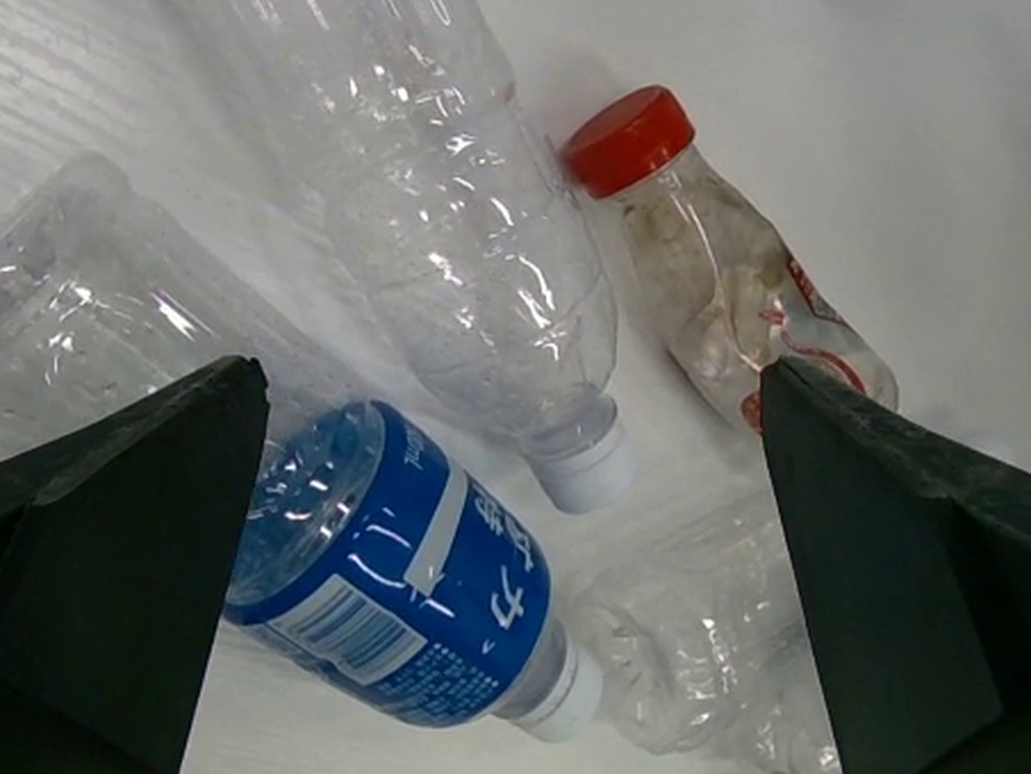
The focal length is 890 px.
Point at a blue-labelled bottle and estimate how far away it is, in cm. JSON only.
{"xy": [394, 565], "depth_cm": 20.7}
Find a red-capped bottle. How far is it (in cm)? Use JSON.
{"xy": [736, 281], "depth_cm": 30.0}
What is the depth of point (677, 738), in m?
0.279
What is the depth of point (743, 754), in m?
0.358
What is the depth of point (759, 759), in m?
0.332
